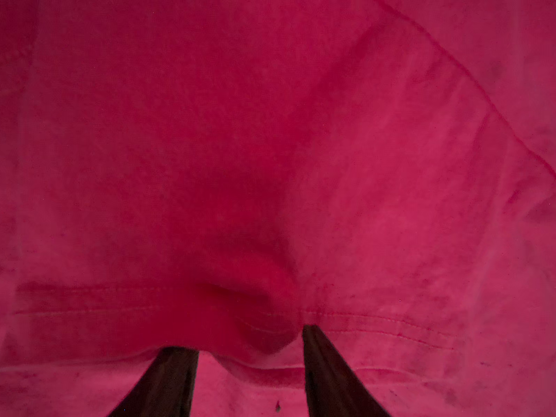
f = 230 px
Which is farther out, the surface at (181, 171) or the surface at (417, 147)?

surface at (417, 147)

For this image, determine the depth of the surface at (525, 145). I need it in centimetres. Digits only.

11.5

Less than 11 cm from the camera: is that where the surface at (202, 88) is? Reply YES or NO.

YES

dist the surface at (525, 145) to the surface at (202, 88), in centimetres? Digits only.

13.9

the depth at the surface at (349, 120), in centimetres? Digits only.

9.1

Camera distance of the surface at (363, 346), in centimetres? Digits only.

11.4

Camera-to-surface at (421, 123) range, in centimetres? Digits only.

9.9

